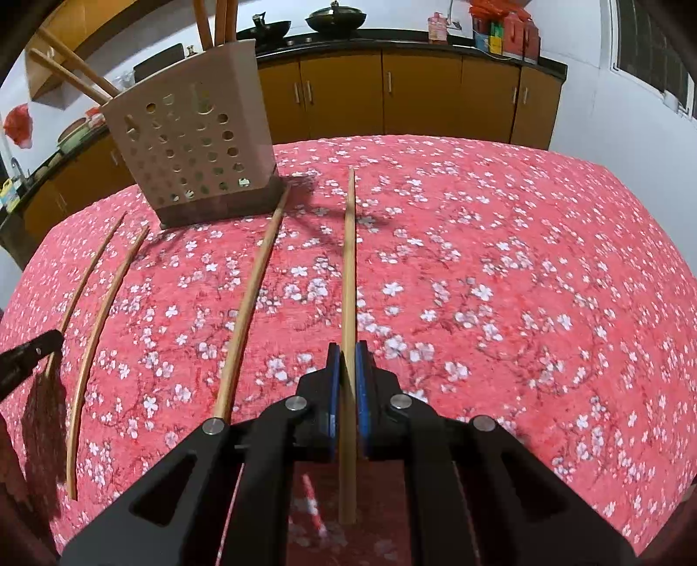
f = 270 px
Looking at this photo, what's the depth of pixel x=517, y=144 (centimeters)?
About 124.0 cm from the camera.
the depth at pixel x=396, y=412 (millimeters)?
74 mm.
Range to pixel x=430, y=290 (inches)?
5.9 in.
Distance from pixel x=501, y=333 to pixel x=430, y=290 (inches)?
Around 1.9 in, point to point.
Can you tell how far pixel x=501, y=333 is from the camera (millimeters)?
Looks like 128 mm.
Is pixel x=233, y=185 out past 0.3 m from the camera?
No
